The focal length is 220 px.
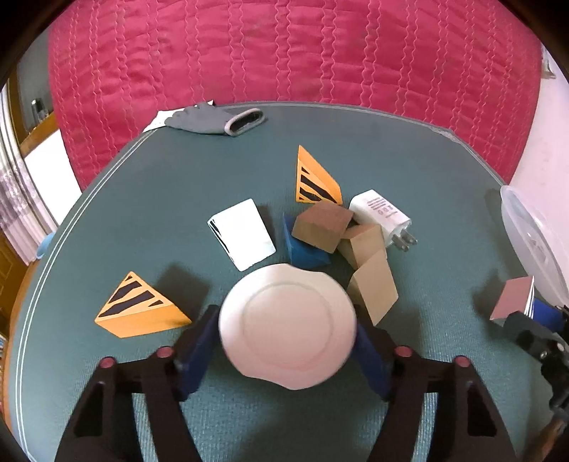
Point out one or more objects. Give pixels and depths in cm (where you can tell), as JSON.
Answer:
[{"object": "red quilt", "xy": [284, 53]}, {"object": "orange striped wedge", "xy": [314, 178], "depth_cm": 16.5}, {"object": "brown block", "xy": [321, 226], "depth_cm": 12.0}, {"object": "blue wedge", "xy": [302, 249], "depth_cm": 12.8}, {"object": "white charger plug", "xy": [380, 213], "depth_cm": 14.9}, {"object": "grey glove", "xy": [217, 119], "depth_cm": 28.6}]

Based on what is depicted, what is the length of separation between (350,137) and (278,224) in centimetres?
21.4

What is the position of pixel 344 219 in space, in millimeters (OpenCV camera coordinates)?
(39, -20, 141)

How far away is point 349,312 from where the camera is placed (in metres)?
0.101

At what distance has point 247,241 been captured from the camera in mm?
142

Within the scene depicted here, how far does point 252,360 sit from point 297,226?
7.6 centimetres

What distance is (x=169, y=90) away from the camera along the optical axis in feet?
1.187

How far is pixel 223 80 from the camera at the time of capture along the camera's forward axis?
368 mm

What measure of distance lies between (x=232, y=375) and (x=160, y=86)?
0.583 m

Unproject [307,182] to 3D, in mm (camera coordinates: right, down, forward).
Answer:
(17, -54, 169)

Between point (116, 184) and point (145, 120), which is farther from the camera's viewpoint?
point (145, 120)

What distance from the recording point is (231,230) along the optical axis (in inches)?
5.42

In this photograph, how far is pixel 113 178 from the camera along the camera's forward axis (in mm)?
230

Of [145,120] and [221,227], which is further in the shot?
[145,120]

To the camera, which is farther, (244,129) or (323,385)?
(244,129)

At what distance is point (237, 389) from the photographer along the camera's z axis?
0.316 ft

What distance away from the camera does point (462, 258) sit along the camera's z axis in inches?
5.94

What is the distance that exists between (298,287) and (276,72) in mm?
484
